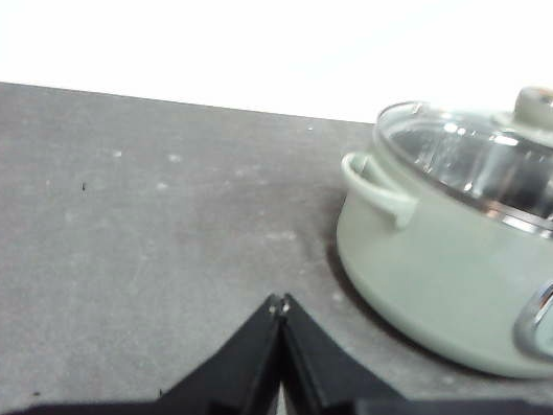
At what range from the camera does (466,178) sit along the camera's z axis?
46.9 cm

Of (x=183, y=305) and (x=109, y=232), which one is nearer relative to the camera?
(x=183, y=305)

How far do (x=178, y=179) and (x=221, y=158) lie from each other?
3.26 inches

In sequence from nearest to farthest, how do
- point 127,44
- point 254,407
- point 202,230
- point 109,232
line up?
point 254,407
point 109,232
point 202,230
point 127,44

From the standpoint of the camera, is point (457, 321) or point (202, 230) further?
point (202, 230)

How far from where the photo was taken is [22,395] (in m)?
0.28

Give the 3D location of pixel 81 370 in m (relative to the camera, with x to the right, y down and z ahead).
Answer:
(-0.124, 0.104, 0.303)

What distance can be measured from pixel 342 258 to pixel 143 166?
0.858ft

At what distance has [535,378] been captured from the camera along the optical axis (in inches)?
14.77

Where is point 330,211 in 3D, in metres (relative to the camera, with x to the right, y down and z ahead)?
(0.062, 0.005, 0.540)

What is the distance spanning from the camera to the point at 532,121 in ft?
1.16

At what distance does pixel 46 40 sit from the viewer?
2.175 ft

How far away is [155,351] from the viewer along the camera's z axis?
0.33m

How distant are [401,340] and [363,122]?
1.677ft

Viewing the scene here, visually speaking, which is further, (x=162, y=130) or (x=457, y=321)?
(x=162, y=130)

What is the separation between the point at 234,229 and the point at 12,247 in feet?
0.63

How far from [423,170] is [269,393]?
25.4cm

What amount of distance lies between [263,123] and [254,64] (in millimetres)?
97

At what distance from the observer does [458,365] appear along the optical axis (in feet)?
1.22

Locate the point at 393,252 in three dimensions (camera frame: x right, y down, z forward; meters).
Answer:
(0.087, 0.033, 0.351)

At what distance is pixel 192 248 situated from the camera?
17.03 inches

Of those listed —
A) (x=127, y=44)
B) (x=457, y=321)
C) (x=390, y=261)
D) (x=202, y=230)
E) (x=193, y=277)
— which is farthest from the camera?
(x=127, y=44)

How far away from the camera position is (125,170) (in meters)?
0.53
